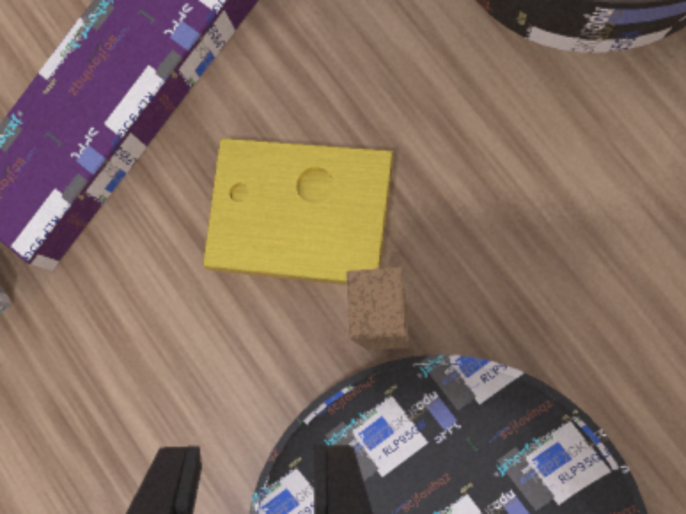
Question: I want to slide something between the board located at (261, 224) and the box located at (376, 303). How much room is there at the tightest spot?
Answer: 4 millimetres

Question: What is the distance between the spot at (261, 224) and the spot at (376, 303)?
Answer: 96 millimetres

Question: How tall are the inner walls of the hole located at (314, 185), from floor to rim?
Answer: 6 millimetres

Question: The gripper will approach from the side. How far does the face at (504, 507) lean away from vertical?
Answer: 90°

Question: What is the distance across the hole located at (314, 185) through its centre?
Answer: 16 millimetres

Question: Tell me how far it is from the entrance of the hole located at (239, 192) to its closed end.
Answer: 4 millimetres

